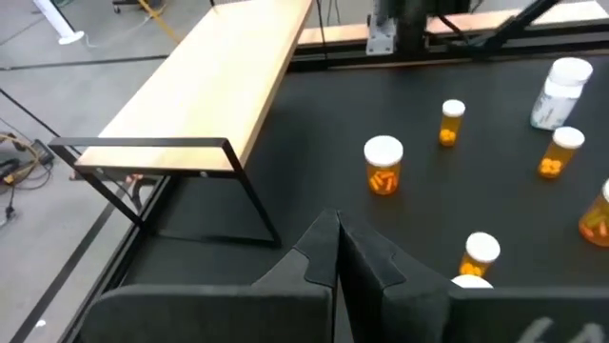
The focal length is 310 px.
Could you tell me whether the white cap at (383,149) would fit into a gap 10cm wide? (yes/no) Yes
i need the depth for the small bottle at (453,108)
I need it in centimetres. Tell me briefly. 40.3cm or so.
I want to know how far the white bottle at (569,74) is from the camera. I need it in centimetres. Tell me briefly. Estimated at 37.6cm.
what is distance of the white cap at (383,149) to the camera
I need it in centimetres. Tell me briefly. I'd say 37.1cm.
